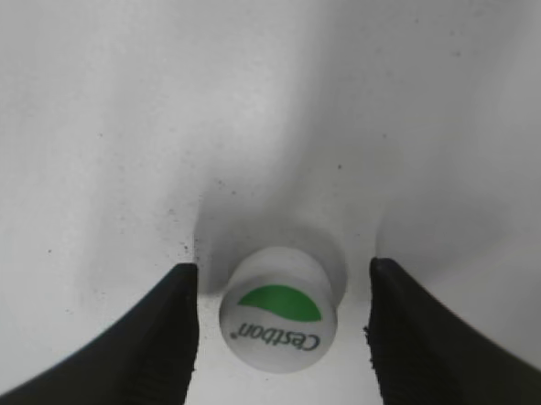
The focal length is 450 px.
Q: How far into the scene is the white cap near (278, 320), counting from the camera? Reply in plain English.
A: Around 0.114 m.
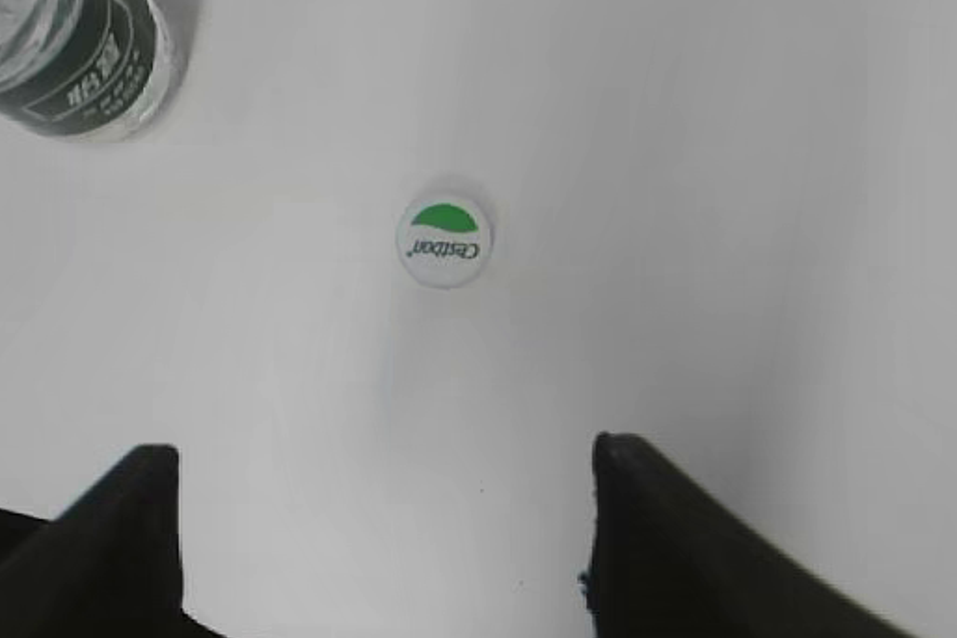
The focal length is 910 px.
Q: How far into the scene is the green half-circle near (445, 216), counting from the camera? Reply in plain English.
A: Around 0.296 m.
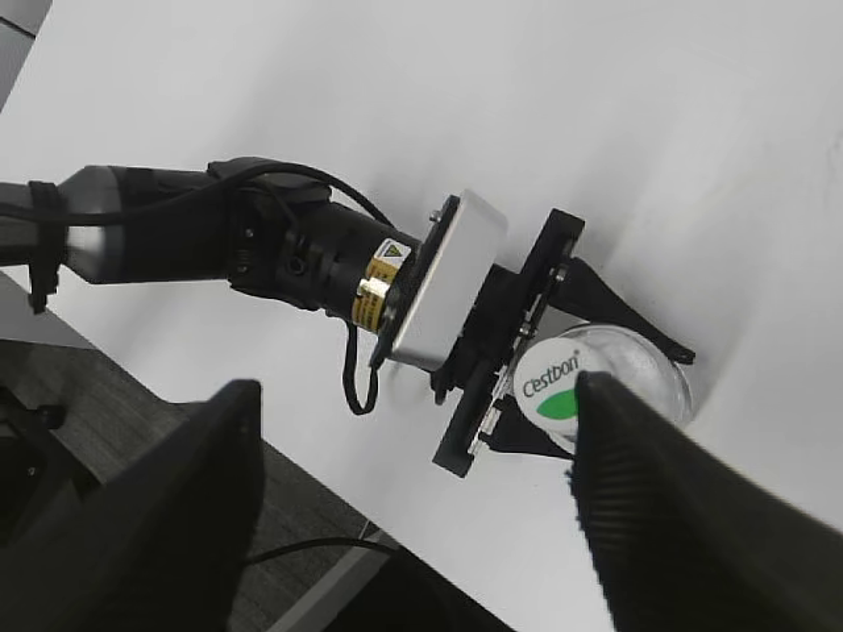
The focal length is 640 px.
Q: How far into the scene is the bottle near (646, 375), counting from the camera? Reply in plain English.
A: Around 0.262 m.
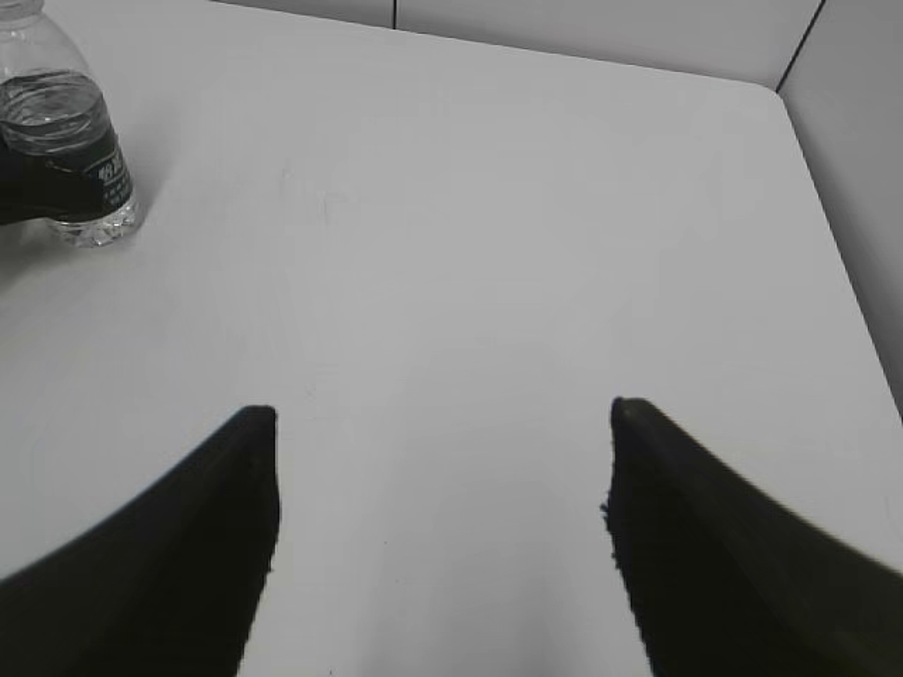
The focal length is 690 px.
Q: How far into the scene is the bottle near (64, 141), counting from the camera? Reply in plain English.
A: Around 0.402 m.
